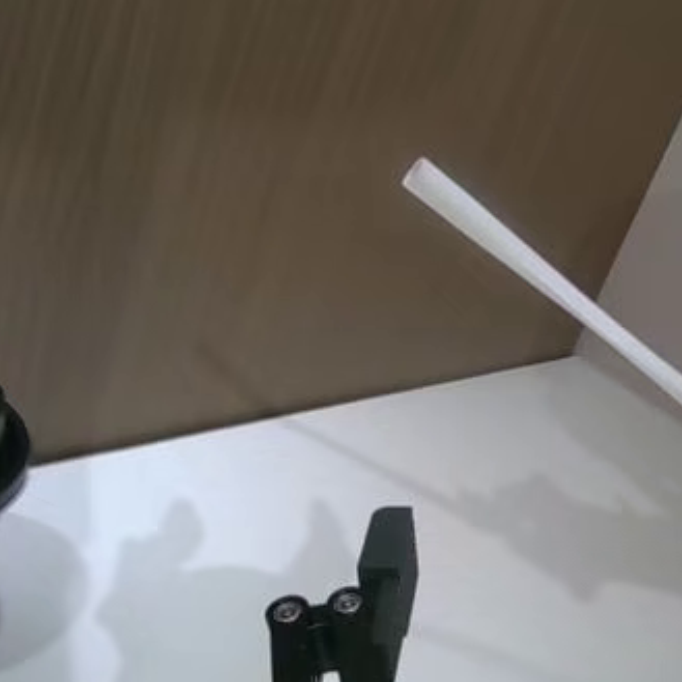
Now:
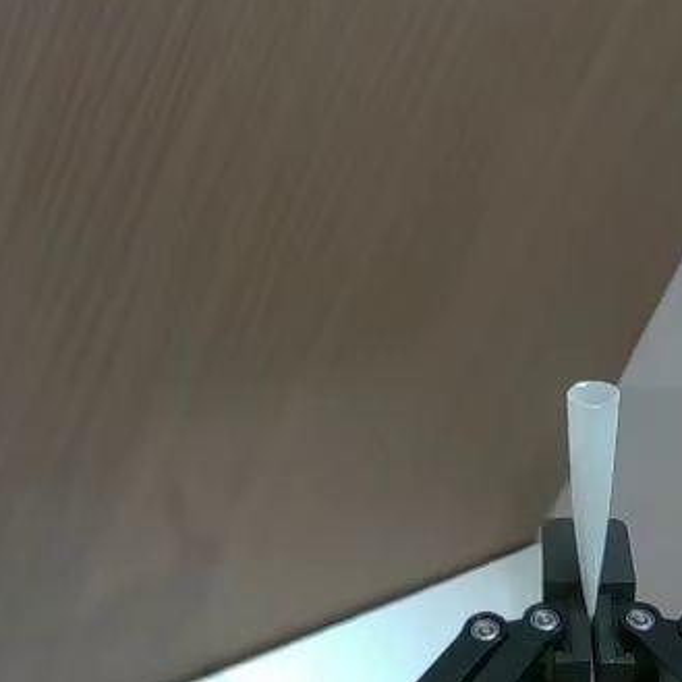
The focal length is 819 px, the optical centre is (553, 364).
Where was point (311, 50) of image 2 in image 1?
out of view
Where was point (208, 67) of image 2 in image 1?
out of view
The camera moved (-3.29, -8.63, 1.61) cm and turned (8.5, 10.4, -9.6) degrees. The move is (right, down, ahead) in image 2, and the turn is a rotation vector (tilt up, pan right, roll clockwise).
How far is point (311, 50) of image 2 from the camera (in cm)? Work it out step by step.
In image 1: out of view, so can't triangulate
Estimated depth ~ 28.7 cm
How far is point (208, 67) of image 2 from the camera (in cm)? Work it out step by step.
In image 1: out of view, so can't triangulate
Estimated depth ~ 26.3 cm
